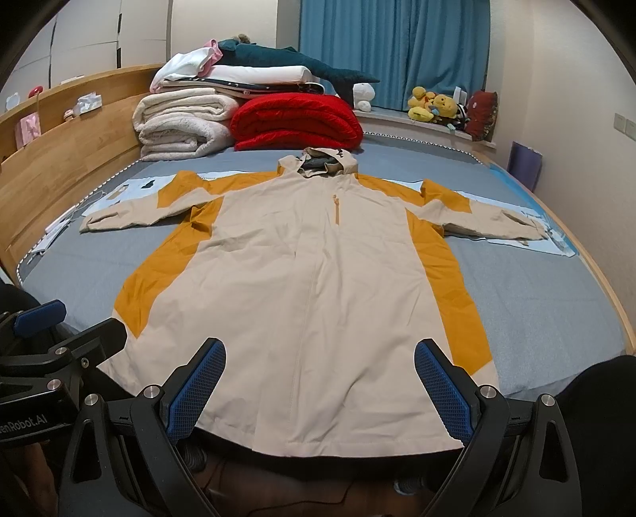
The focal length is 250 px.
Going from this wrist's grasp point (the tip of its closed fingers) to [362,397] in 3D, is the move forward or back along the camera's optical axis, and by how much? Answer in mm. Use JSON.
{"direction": "forward", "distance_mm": 123}

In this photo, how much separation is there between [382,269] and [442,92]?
2.159m

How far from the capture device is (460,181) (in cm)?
84.0

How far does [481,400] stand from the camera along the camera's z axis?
0.207 feet

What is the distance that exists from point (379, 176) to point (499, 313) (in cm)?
59.7

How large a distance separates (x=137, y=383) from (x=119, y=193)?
85.1 centimetres

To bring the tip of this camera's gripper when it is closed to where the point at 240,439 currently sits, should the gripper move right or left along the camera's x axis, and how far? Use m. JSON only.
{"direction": "left", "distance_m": 0.088}

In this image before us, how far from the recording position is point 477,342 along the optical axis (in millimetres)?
290

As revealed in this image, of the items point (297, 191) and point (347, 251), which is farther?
point (297, 191)

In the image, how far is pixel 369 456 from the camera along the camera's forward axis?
203 millimetres

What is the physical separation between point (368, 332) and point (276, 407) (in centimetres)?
15.3

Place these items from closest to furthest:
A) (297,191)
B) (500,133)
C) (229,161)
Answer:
(297,191) < (229,161) < (500,133)

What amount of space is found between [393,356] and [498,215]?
25.41 inches

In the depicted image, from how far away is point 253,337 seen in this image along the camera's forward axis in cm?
30.2

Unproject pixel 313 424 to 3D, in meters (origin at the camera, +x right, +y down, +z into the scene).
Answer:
(-0.005, 0.167, 0.229)

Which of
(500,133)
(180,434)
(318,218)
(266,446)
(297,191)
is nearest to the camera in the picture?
(180,434)

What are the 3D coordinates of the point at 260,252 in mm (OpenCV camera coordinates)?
(-105, -32, 431)

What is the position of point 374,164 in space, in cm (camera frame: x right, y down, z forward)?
(21.7, -41.1, 87.8)

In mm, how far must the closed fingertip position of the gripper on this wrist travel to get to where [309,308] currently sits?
211

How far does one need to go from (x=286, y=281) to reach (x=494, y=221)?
2.115ft

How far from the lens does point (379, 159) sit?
933mm

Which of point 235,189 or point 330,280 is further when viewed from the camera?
point 235,189

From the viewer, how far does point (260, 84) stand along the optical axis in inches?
33.60

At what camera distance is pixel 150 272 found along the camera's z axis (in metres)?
0.369

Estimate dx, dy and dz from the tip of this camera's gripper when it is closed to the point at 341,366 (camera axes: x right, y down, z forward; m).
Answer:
(0.027, 0.080, 0.150)

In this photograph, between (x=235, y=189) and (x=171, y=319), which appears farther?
(x=235, y=189)

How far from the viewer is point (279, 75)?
0.821m
